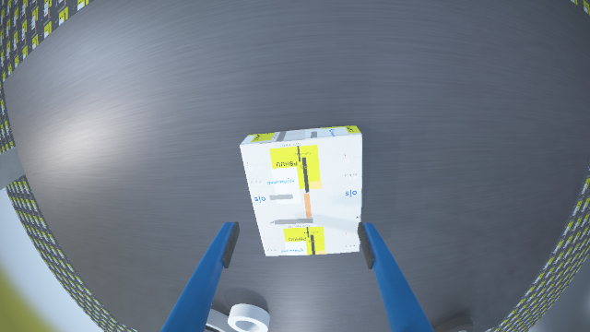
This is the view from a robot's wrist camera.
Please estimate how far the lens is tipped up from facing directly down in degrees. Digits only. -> 24
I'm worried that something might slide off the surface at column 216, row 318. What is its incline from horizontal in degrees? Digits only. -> 90
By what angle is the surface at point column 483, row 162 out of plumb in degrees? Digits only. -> 90
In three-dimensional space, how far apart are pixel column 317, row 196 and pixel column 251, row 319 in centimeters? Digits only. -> 19.1
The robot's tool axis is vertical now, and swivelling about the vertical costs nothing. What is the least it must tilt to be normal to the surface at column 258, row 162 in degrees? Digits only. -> 0
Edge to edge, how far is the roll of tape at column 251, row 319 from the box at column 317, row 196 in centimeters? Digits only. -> 12.0
